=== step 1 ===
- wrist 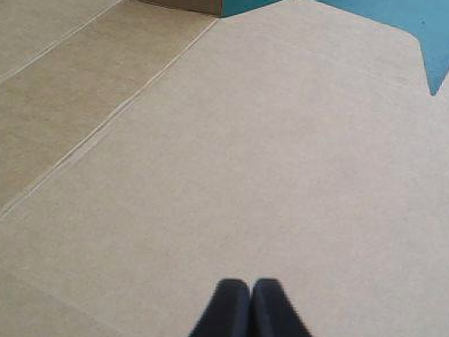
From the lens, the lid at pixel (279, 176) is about 36.1 centimetres away.
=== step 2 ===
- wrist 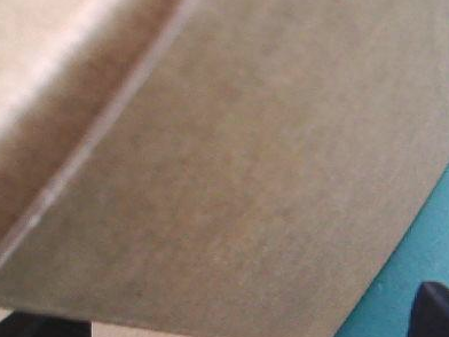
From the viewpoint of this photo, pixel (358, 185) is 13.7 centimetres away.
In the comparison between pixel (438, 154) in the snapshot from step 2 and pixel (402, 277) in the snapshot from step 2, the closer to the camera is pixel (438, 154) in the snapshot from step 2.
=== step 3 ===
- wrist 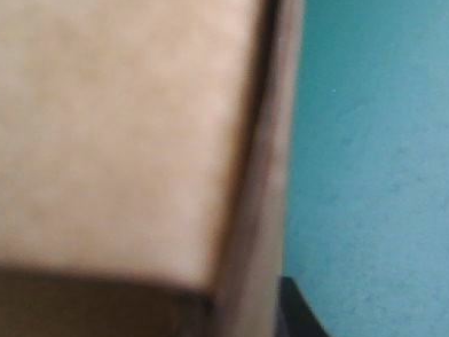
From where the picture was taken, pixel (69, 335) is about 21.1 centimetres away.
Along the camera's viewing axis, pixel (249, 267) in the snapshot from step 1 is 30.9 centimetres out.
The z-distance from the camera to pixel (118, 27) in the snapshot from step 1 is 46.6 centimetres.
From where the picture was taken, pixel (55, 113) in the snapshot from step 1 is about 38.7 centimetres away.
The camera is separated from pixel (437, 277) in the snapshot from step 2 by 22.1 centimetres.
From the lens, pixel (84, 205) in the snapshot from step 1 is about 33.1 centimetres away.
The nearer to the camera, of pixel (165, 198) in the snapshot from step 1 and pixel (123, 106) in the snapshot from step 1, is pixel (165, 198) in the snapshot from step 1.
